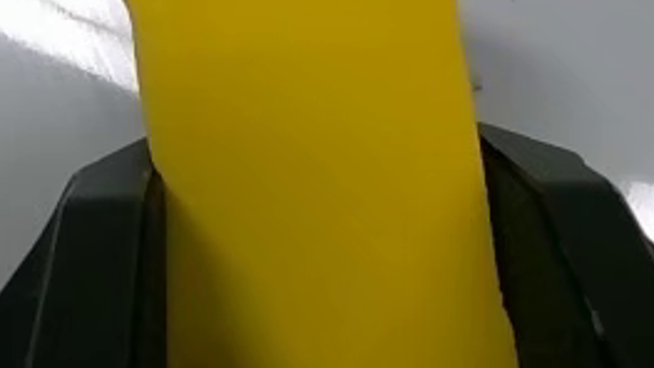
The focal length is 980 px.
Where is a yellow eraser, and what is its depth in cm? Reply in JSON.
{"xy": [339, 336], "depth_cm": 8.2}
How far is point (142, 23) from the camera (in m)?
0.09
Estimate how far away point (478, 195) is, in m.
0.09
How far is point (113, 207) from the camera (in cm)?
8.0
